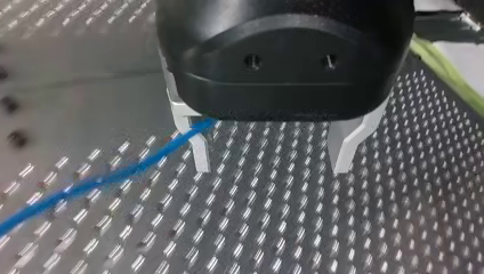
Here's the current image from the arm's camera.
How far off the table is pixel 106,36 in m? Its height is 0.000 m.
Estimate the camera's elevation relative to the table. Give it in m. It's 0.210 m up.
